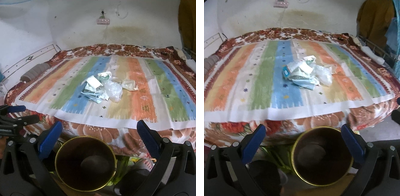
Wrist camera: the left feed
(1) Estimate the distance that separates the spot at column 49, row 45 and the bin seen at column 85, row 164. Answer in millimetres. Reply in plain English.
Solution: The spot at column 49, row 45 and the bin seen at column 85, row 164 sit about 1723 mm from each other.
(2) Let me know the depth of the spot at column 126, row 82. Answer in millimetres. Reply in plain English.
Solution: Looking through the camera, the spot at column 126, row 82 is about 495 mm away.
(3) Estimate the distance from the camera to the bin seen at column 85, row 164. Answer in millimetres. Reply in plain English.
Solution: The distance from the camera to the bin seen at column 85, row 164 is 473 mm.
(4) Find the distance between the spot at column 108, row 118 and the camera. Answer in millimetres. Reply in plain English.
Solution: The spot at column 108, row 118 appears at a camera distance of 358 mm.
